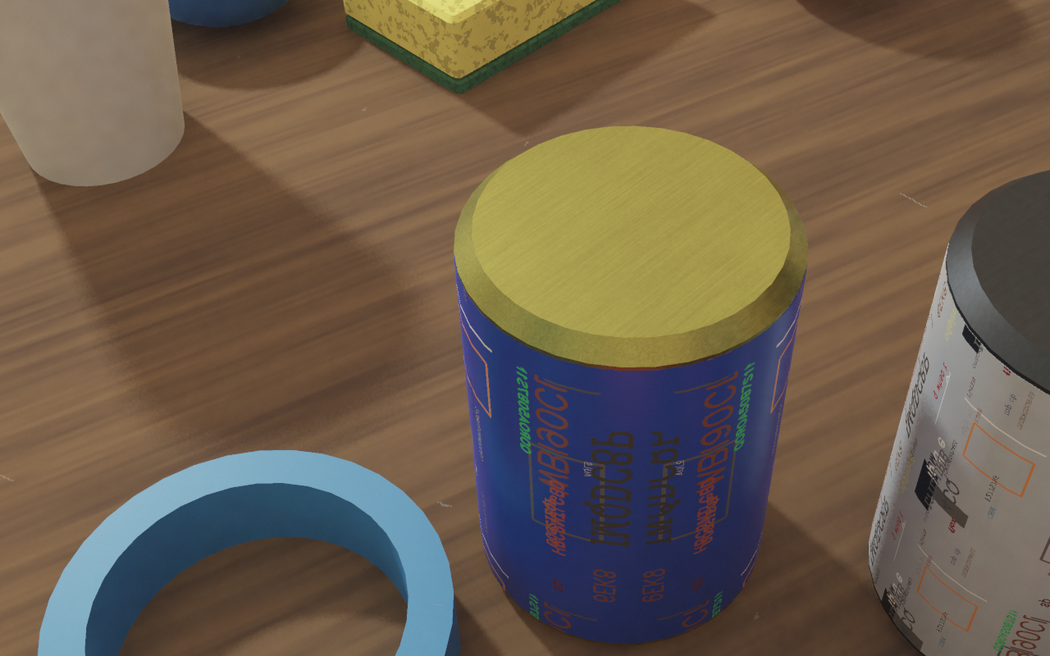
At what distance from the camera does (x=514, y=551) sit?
12.31 inches

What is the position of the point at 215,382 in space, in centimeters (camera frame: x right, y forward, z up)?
(-9.3, 39.2, -1.6)

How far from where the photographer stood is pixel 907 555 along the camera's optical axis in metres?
0.30

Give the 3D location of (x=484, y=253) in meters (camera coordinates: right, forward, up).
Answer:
(-0.008, 0.266, 0.015)

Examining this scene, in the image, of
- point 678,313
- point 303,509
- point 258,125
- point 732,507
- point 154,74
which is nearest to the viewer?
point 678,313

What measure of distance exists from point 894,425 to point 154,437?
213 millimetres

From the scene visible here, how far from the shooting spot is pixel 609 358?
24.9cm

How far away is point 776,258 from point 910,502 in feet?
0.24

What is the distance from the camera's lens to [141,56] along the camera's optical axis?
0.43 metres

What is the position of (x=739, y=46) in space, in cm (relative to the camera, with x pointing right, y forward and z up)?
(8.3, 50.6, 10.9)

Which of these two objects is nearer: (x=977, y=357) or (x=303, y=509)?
(x=977, y=357)

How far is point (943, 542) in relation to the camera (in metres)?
0.29

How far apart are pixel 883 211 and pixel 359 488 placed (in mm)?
208

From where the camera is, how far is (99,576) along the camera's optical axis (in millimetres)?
317

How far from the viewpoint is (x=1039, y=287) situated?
254 millimetres

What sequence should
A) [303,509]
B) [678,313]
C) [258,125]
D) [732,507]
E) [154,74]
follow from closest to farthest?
1. [678,313]
2. [732,507]
3. [303,509]
4. [154,74]
5. [258,125]

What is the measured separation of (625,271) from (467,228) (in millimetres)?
36

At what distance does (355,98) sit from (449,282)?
10.8 cm

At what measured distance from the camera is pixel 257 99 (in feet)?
1.61

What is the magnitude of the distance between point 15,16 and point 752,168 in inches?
9.63

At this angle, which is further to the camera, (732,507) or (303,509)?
(303,509)

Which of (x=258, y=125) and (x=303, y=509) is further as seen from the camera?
(x=258, y=125)

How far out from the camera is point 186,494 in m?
0.33
